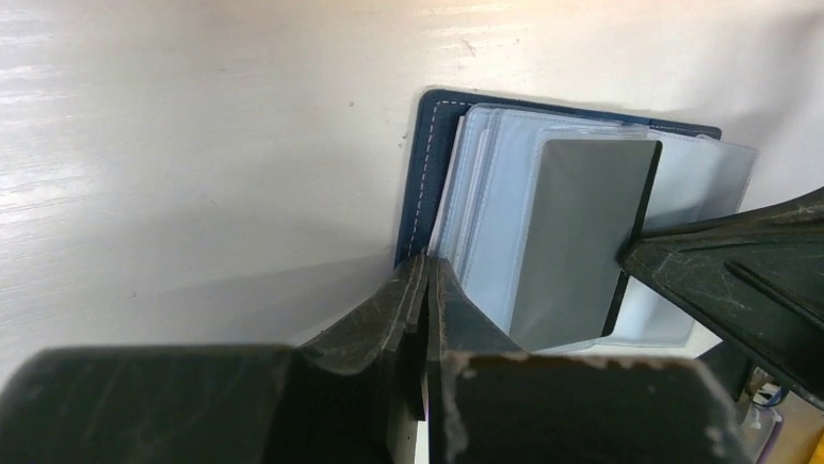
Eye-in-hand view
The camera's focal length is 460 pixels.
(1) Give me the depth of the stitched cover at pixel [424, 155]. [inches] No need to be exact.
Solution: 5in
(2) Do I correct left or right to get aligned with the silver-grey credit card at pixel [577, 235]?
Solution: right
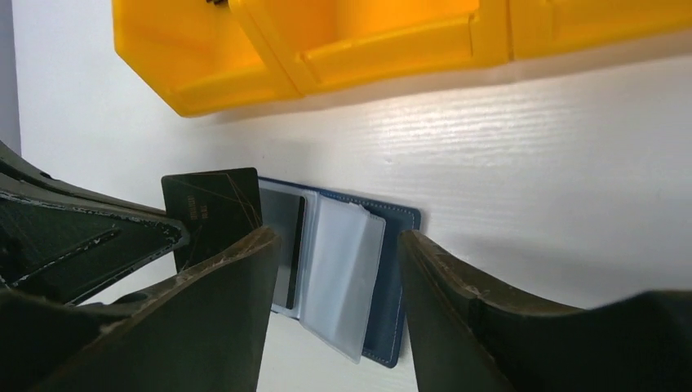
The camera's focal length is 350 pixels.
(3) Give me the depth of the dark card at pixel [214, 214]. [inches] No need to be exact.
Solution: 8in
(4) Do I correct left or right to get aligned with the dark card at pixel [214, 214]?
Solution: left
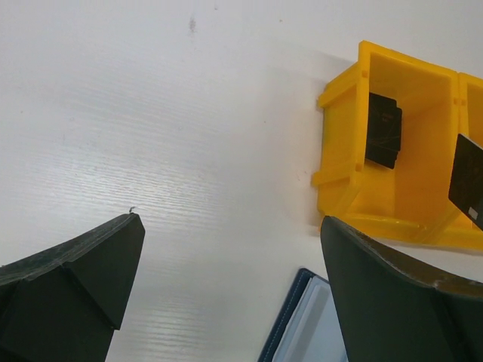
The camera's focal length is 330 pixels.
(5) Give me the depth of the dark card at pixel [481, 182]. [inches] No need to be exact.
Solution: 9in
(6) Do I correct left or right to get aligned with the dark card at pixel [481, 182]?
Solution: right
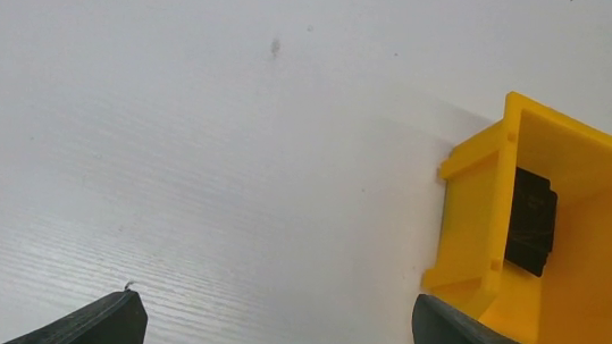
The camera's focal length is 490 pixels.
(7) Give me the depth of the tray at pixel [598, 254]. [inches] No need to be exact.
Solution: 14in
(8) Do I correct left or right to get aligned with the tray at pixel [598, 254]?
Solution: right
